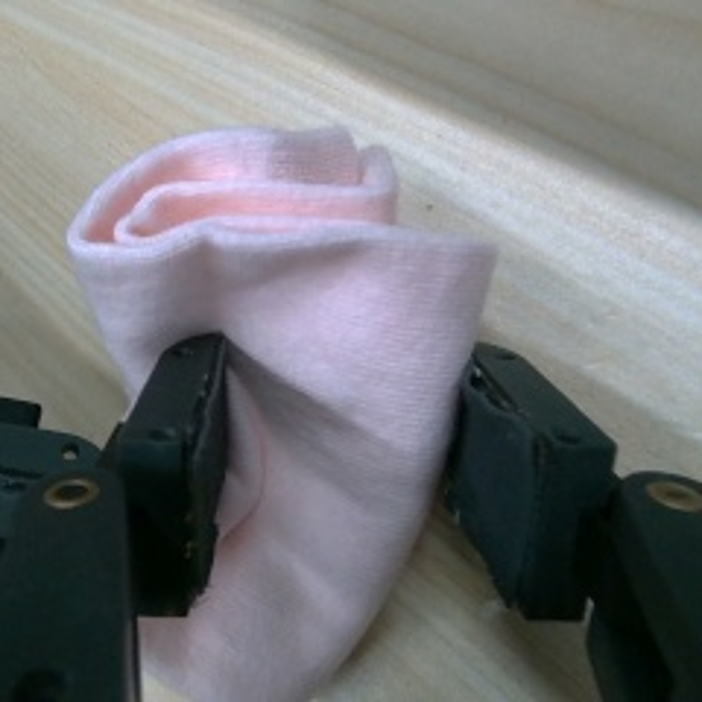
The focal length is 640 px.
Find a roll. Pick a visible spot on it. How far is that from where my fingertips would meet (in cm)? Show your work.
Where the fingertips would meet: at (333, 387), depth: about 11.2 cm
Roll: at (308, 293), depth: about 7.8 cm
Forward = object depth - fingertip depth = 7.8 - 11.2 = -3.4 cm
Right of the fingertips: about -0.6 cm
Down from the fingertips: about -1.3 cm
Total distance = sqrt(forward^2 + right^2 + down^2) = sqrt((-3.4)^2 + (-0.6)^2 + (-1.3)^2) = 3.7 cm
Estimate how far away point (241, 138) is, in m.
0.077
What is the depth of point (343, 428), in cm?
8.2
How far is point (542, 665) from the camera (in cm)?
10.1
